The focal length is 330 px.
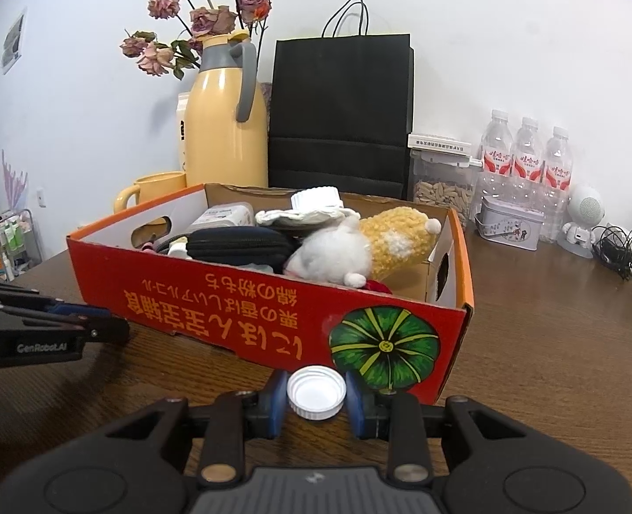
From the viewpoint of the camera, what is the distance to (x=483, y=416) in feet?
0.239

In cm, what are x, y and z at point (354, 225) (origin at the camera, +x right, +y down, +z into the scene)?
(2.6, -2.2, 22.6)

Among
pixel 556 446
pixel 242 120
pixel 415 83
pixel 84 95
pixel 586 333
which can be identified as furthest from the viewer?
pixel 84 95

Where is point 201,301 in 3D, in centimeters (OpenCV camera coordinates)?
(-7.2, 2.7, 19.6)

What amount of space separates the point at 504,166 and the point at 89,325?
622mm

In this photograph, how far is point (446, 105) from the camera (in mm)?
551

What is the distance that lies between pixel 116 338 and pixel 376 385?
18.6 cm

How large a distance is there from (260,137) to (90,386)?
0.428 metres

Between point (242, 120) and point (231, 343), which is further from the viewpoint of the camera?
point (242, 120)

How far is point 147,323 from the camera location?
0.231 metres

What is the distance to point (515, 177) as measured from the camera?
19.81 inches

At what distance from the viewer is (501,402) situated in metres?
0.172

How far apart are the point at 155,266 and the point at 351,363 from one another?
5.48 inches

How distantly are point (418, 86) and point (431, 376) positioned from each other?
22.84 inches

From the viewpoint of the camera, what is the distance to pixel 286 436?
153 millimetres

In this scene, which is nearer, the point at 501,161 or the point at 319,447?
the point at 319,447

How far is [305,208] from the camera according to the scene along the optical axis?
241 mm

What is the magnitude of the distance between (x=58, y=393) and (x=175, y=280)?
0.122 meters

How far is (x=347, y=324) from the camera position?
16.5cm

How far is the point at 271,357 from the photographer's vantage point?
19.6cm

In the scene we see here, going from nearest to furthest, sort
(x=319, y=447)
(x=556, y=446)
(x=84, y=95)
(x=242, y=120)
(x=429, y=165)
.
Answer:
1. (x=556, y=446)
2. (x=319, y=447)
3. (x=242, y=120)
4. (x=429, y=165)
5. (x=84, y=95)

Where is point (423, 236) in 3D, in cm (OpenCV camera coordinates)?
(8.7, -1.8, 25.7)

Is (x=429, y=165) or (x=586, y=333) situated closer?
(x=586, y=333)
